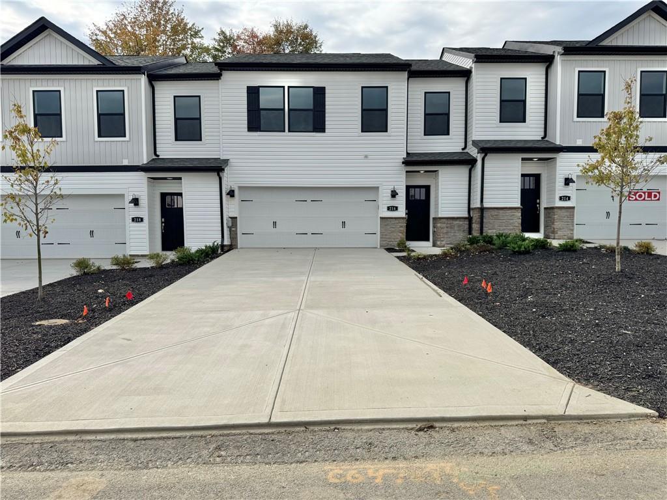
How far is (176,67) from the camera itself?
17953 millimetres

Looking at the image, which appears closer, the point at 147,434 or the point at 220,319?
the point at 147,434

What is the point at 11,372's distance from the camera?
490 cm

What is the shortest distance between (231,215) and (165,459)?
549 inches

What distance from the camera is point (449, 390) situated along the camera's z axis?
424 centimetres

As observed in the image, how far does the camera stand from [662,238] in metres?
16.9

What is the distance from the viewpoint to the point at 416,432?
3.60 m

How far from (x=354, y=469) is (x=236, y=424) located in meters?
1.08

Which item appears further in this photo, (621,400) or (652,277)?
(652,277)

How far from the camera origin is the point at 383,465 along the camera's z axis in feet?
10.4

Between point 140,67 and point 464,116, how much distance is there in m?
11.8

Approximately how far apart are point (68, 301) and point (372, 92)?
40.4 feet

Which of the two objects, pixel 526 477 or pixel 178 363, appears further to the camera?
pixel 178 363

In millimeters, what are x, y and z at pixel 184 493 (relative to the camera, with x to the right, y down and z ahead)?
(-933, 1519, 2861)

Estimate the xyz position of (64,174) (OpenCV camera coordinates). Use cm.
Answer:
(-936, -262, 1597)

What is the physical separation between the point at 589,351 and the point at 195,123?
49.9ft

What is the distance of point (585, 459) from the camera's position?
125 inches

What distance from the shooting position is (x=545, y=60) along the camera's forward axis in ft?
53.7

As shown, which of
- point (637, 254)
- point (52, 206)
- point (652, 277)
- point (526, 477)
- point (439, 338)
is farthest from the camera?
point (52, 206)

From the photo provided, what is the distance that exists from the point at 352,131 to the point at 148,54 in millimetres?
18229

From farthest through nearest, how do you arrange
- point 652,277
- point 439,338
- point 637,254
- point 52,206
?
1. point 52,206
2. point 637,254
3. point 652,277
4. point 439,338

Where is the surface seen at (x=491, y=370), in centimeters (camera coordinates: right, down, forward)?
(162, 124, 471)

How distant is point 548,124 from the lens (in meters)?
16.7
